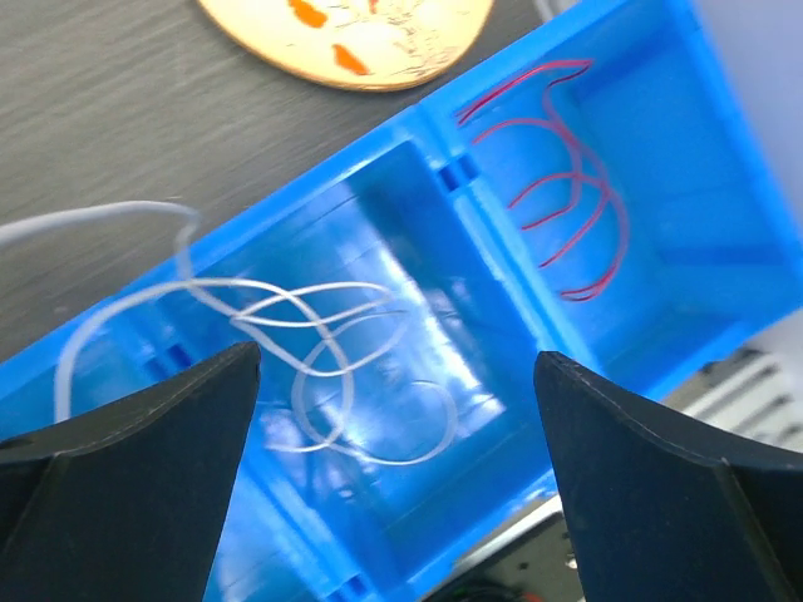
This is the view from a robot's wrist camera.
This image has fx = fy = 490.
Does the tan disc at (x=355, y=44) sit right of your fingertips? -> no
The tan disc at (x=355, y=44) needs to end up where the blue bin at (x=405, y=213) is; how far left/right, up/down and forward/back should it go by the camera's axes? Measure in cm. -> right by 3.1 cm, down by 10.8 cm, back by 0.5 cm
